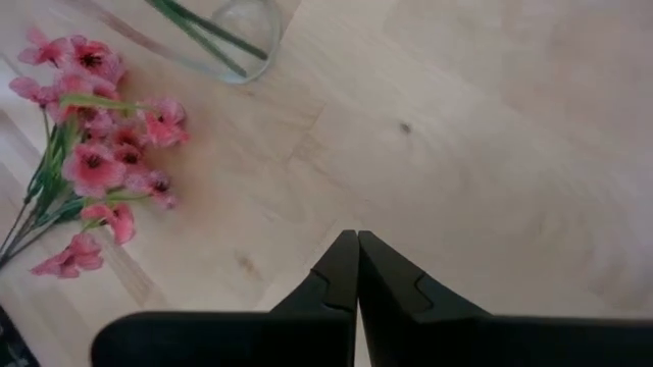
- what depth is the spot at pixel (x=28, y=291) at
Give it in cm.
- 32.6 cm
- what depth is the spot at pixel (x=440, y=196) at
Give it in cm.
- 16.6 cm
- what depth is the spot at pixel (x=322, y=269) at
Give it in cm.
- 7.5 cm
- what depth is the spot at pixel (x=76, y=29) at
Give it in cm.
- 27.0 cm
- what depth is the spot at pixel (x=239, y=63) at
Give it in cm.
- 20.8 cm
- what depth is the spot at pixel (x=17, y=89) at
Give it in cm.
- 21.6 cm
